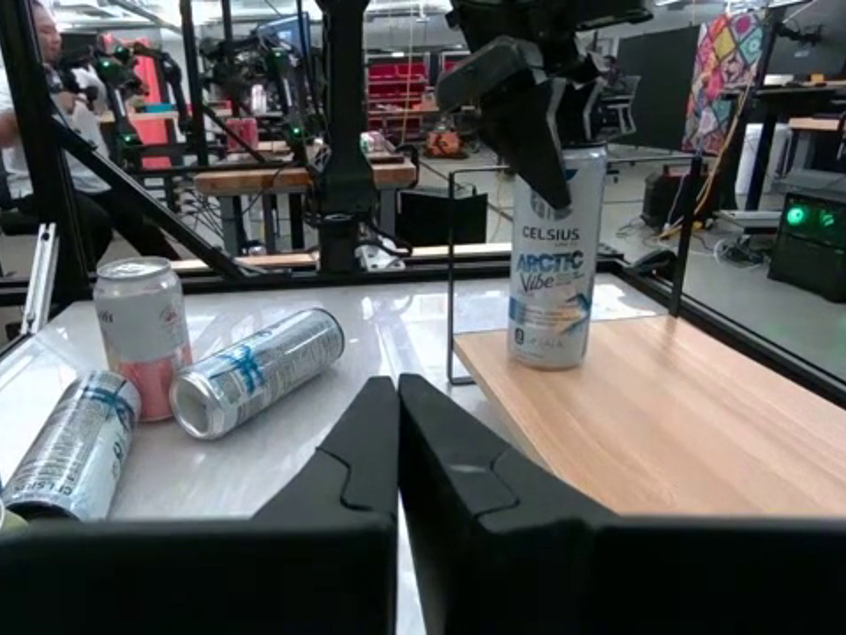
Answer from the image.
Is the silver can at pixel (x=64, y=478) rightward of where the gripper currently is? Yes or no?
No
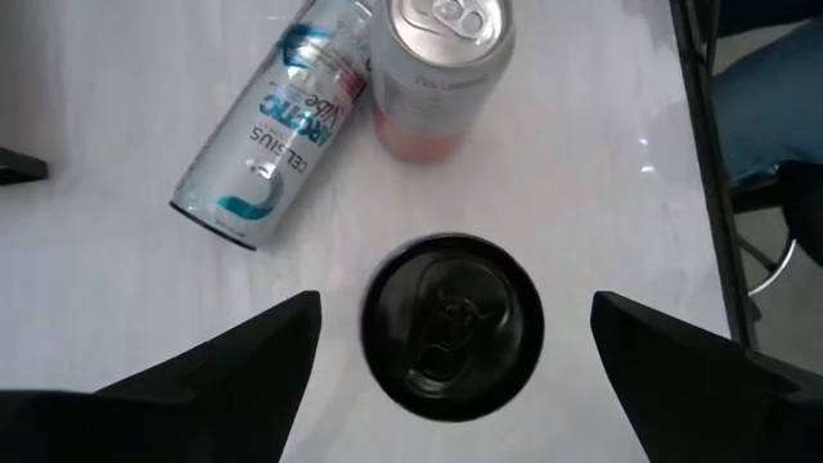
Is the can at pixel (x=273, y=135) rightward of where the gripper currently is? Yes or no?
No
